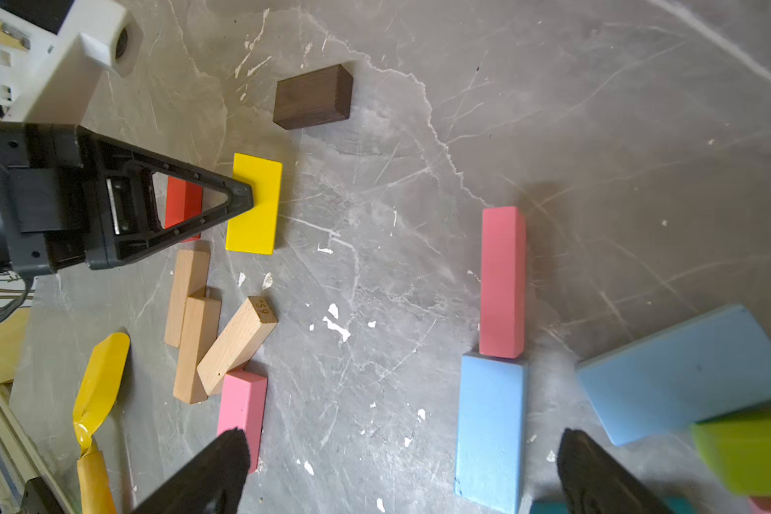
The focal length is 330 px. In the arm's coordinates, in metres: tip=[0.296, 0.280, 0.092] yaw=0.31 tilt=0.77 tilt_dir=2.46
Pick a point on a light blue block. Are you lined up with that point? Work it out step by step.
Light blue block: pixel (489, 432)
Going straight down, the gripper lands at: (467, 398)
Offset right in the image ≈ 0.010 m
Offset up in the image ≈ -0.013 m
Image right, in the arm's axes = (cos(yaw), sin(yaw)) = (cos(0.31), sin(0.31)) = (0.952, 0.305)
Image up, in the arm's axes = (-sin(yaw), cos(yaw)) = (-0.305, 0.952)
Move = offset right × image right + offset up × image up = 0.010 × (0.952, 0.305) + (-0.013) × (-0.305, 0.952) = (0.013, -0.009) m
New position = tip + move = (0.296, 0.280) + (0.013, -0.009) = (0.309, 0.271) m
Length of the move = √(0.013² + (-0.009)²) = 0.016 m
Lined up (within 0.02 m)? 0.016 < 0.02, so yes
